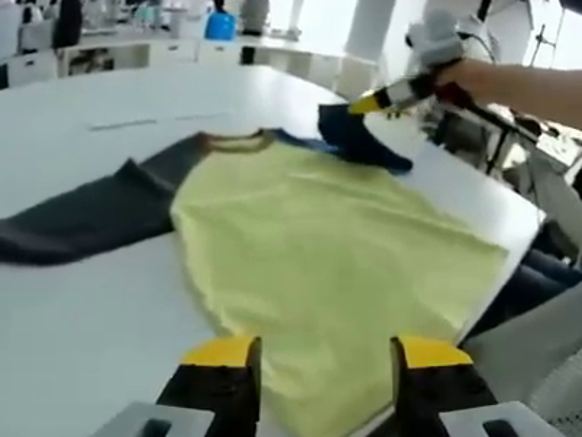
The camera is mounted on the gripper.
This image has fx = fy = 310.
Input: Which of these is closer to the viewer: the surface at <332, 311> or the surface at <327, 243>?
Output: The surface at <332, 311>
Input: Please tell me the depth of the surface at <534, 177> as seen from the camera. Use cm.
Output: 152.0cm
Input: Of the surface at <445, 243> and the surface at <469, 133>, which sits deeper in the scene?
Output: The surface at <469, 133>
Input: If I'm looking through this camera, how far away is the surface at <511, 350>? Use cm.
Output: 17.8cm
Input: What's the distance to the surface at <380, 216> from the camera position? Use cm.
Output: 37.5cm
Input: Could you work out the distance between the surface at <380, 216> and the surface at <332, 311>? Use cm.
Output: 17.3cm
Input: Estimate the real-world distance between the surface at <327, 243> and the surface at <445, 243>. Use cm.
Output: 15.6cm
